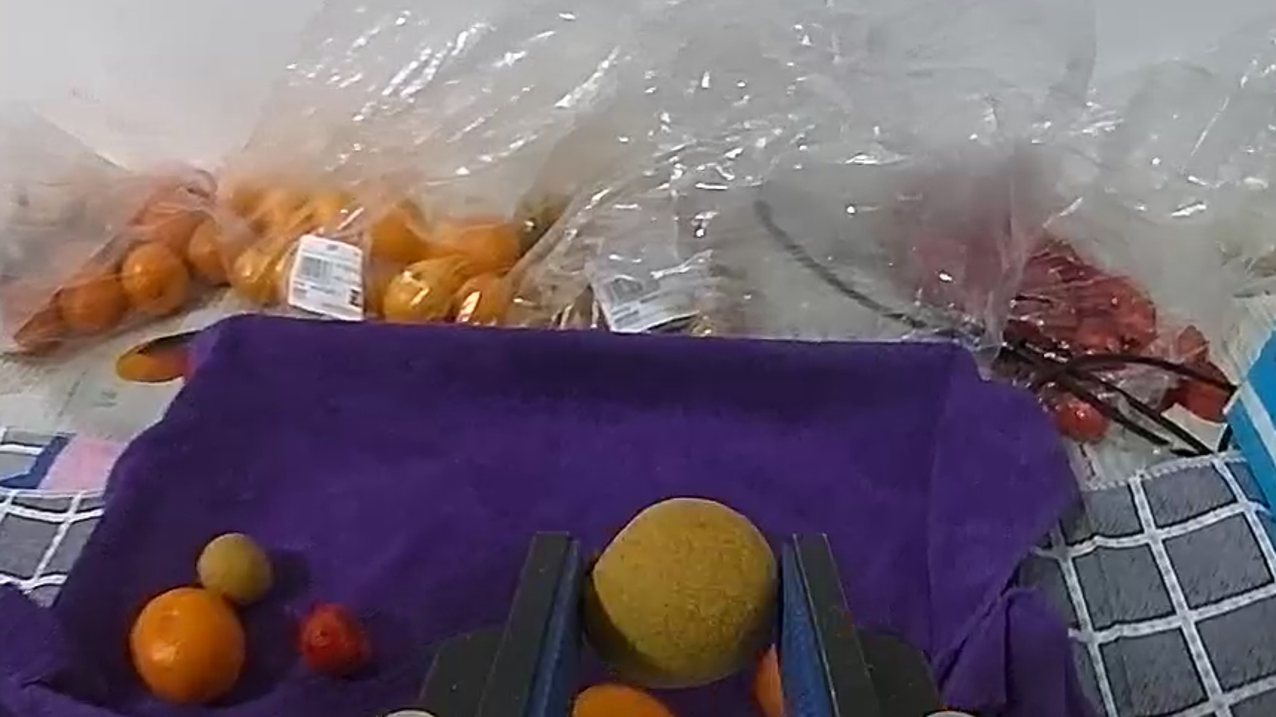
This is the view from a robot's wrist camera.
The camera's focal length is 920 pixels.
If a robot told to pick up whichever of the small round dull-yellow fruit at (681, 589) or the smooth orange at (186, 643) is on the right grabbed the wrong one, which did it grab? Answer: The smooth orange
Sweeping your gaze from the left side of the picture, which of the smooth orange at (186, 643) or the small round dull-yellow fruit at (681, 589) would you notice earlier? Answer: The smooth orange
